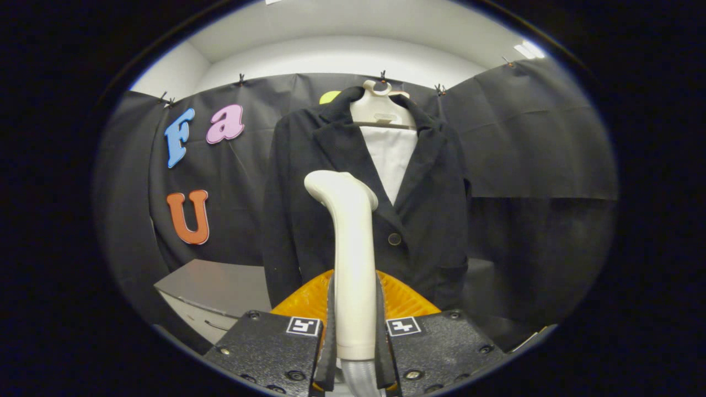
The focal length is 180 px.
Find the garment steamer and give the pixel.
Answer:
[353,259]

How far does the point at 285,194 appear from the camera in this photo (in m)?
0.27

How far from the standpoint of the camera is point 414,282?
28.2 centimetres

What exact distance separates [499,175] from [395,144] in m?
0.60

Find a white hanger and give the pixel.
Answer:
[380,110]

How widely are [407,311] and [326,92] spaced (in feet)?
3.10

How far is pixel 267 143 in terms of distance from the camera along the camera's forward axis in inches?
25.96

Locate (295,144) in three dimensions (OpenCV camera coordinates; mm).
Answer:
(-103, -107, 271)

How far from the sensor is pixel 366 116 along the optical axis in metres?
0.31

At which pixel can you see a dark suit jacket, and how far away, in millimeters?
(309, 220), 259 millimeters

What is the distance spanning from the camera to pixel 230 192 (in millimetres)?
630

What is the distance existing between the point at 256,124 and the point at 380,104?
60.8 centimetres

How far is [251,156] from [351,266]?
74.8 centimetres

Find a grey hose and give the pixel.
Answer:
[358, 377]

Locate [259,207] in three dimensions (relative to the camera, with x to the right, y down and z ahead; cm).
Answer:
(-41.9, 3.2, 67.5)

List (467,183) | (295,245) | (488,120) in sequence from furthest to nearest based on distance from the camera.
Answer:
(488,120)
(467,183)
(295,245)

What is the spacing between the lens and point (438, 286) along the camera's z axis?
29.1 cm

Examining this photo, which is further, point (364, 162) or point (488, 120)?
point (488, 120)

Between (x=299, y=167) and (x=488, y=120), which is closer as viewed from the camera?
(x=299, y=167)

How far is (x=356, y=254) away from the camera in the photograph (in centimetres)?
11.6

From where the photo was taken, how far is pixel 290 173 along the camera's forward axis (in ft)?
0.87
